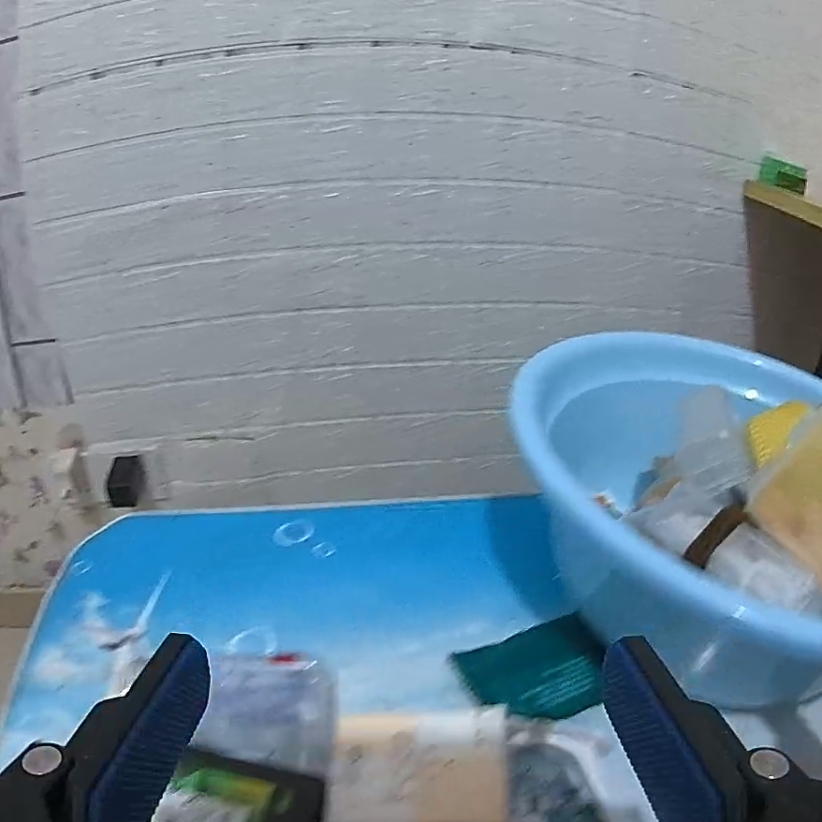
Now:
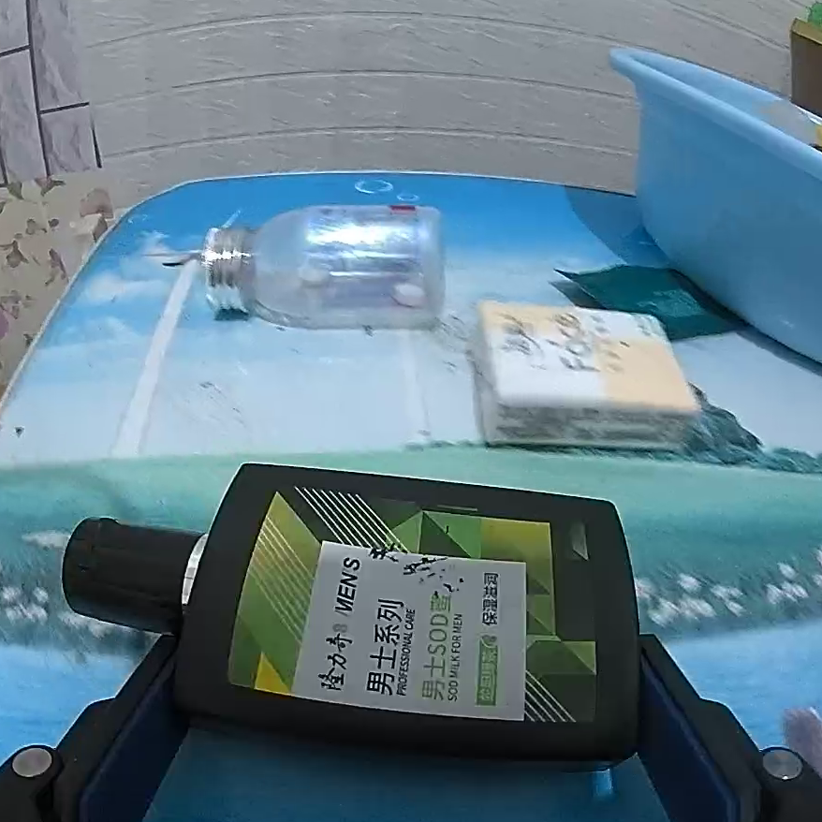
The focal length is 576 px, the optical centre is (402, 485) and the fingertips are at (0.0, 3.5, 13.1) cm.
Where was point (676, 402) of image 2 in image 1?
[486, 821]
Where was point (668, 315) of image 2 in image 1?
[551, 700]
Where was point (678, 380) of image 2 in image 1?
[494, 797]
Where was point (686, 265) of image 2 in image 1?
[589, 610]
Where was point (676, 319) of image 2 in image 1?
[558, 703]
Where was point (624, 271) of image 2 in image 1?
[520, 642]
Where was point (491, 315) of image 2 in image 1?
[341, 742]
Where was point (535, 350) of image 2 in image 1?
[363, 781]
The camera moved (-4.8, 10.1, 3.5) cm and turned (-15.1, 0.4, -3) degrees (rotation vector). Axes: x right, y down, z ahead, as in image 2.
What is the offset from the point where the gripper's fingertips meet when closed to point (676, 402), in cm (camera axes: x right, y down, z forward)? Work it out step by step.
Match in image 1: (486, 821)
Lens distortion: too large to triangulate
Depth by eye: about 15.4 cm
Right of the camera: about 8.0 cm
Down from the camera: about -2.5 cm
From the fingertips = (right, down, depth) - fingertips = (8.0, -2.5, 15.4) - (0.0, 3.5, 13.1) = (8.0, -6.0, 2.3) cm
Would the fingertips close on that exact spot? no
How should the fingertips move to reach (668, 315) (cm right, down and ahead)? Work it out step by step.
Match in image 1: (551, 700)
Lens distortion: too large to triangulate
Depth by eye: about 20.3 cm
Right of the camera: about 10.5 cm
Down from the camera: about -6.7 cm
From the fingertips = (right, down, depth) - fingertips = (10.5, -6.7, 20.3) - (0.0, 3.5, 13.1) = (10.5, -10.2, 7.2) cm
Would the fingertips close on that exact spot? no
